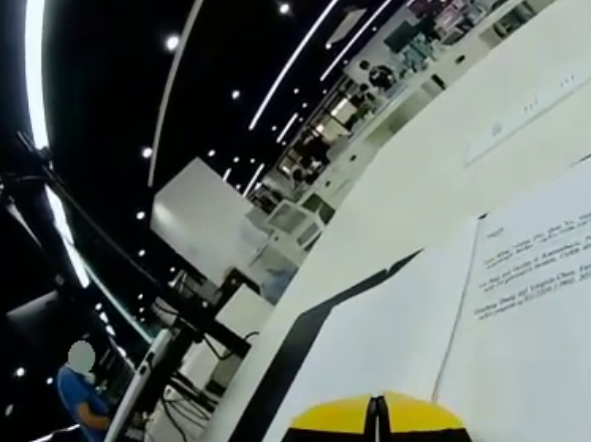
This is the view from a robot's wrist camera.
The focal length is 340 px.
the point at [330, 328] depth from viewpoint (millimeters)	293
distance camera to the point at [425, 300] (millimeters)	177
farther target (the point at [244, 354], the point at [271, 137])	point at [271, 137]
